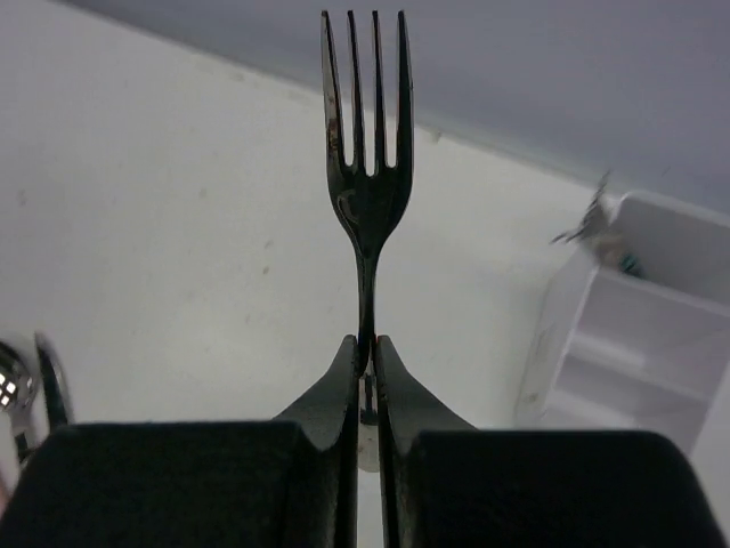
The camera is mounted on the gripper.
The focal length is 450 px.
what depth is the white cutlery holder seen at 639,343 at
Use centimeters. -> 35.2 cm
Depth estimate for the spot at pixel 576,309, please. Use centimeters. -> 29.0 cm
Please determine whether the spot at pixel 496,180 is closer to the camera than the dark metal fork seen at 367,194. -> No
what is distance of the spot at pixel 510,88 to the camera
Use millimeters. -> 424 mm
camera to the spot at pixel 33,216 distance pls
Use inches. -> 17.1 in
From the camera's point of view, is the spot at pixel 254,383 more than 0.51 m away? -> No
